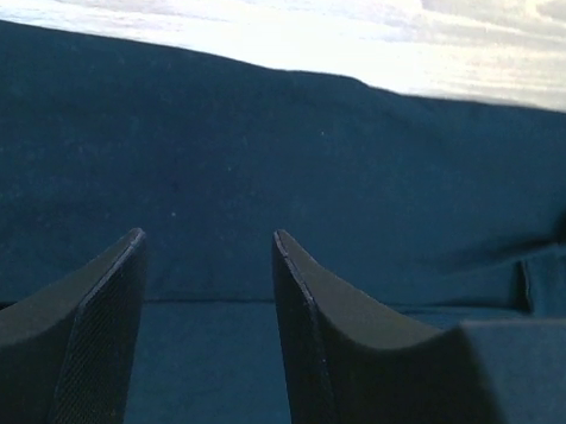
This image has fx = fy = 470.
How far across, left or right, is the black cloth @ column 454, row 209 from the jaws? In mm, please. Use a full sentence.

The TCP must translate sideways to align with the black cloth @ column 454, row 209, by 168 millimeters right.

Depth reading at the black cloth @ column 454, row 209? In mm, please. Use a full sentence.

Measured from the camera, the black cloth @ column 454, row 209 is 328 millimeters away.

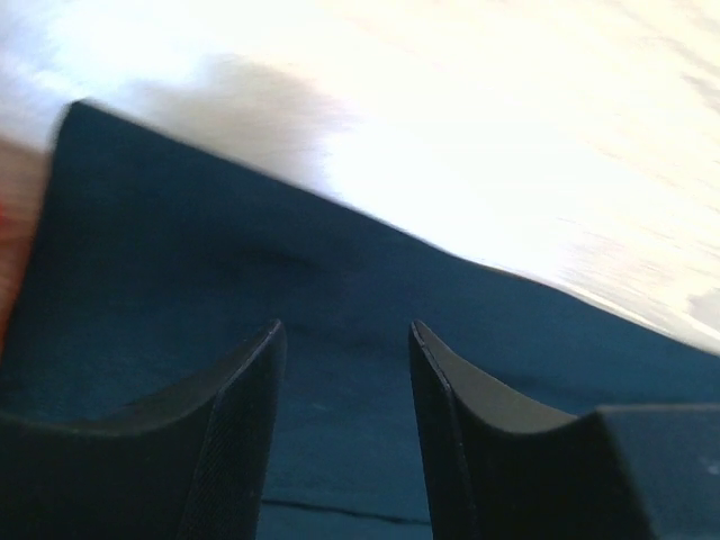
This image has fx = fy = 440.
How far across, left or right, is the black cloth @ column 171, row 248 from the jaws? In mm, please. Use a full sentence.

The TCP must translate sideways to align with the black cloth @ column 171, row 248, by 65 millimeters left.

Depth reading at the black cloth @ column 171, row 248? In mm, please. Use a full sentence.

Measured from the camera, the black cloth @ column 171, row 248 is 165 millimeters away.

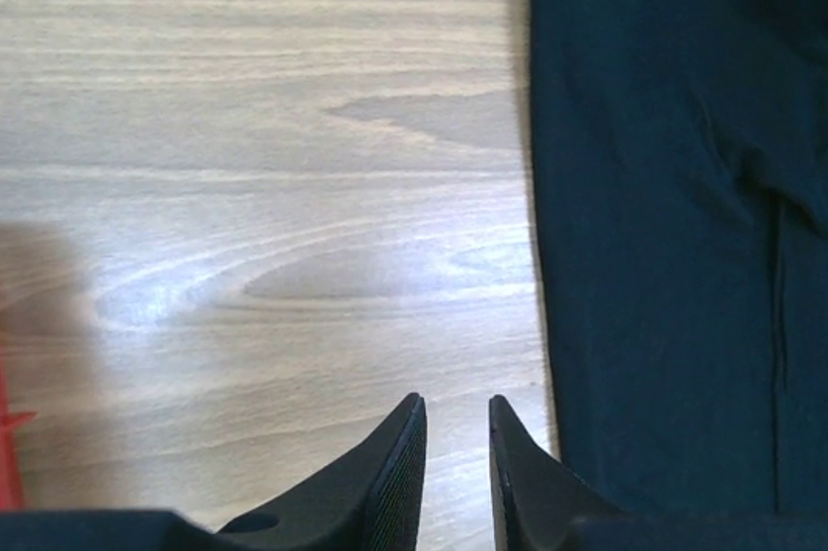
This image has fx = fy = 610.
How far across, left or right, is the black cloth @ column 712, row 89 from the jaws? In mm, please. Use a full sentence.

The TCP must translate sideways to align with the black cloth @ column 712, row 89, by 139 millimeters right.

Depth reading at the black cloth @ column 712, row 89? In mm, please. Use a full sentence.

Measured from the camera, the black cloth @ column 712, row 89 is 343 millimeters away.

